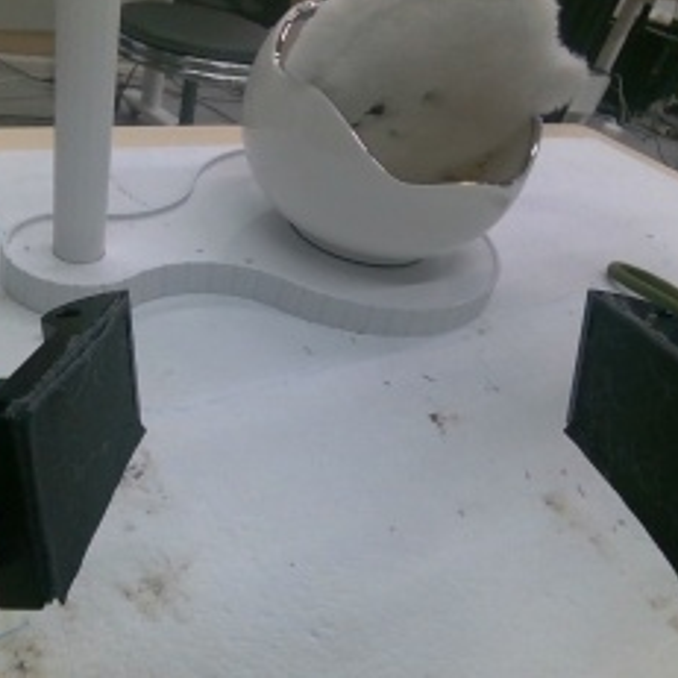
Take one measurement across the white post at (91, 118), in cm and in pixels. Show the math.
Actual size ≈ 1.9 cm
Edges: (57, 118), (113, 119)
Apparent size = √((113 − 57)² + (119 − 118)²) = 56 px
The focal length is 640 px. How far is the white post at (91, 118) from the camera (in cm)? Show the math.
Depth = focal length × actual size ÷ apparent size = 640 × 1.9 ÷ 56 = 21.7 cm
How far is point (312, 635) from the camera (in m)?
0.169
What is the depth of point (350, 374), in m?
0.261
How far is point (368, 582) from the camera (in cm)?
18.6
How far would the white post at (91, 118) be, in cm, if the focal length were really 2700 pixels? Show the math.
Depth = focal length × actual size ÷ apparent size = 2700 × 1.9 ÷ 56 = 91.6 cm
